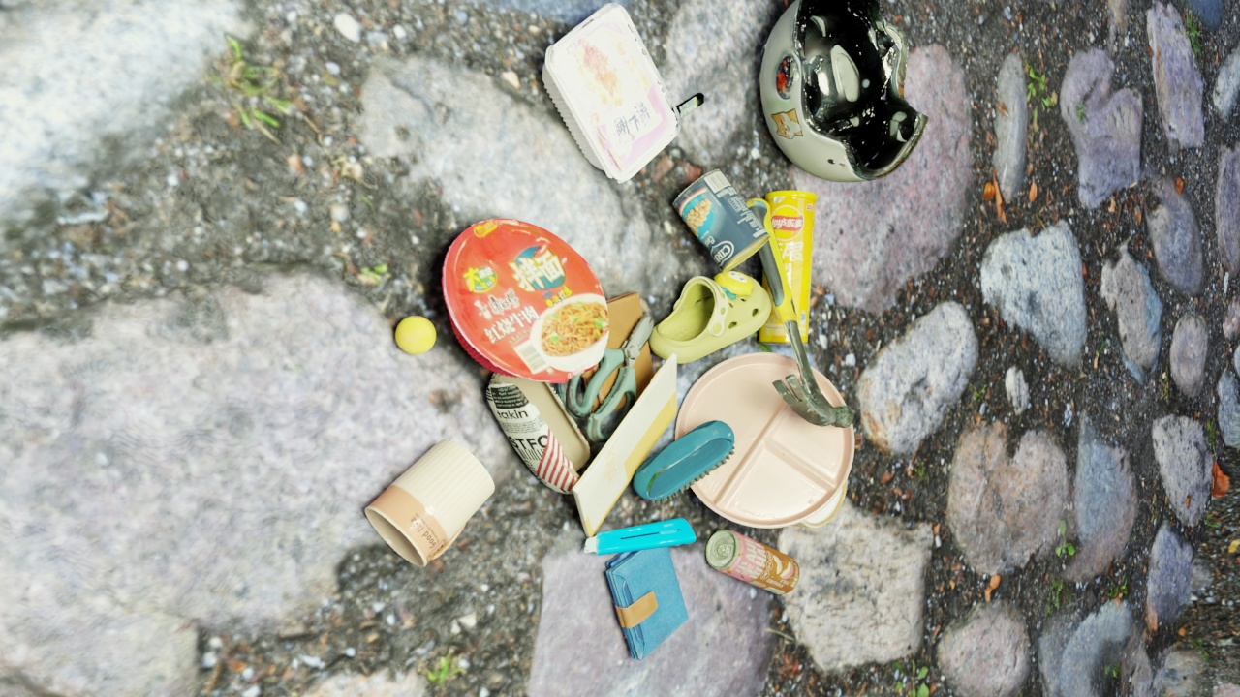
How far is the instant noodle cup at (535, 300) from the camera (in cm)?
94.1
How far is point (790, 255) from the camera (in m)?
1.209
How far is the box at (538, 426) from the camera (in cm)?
99.9
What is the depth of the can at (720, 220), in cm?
112.6
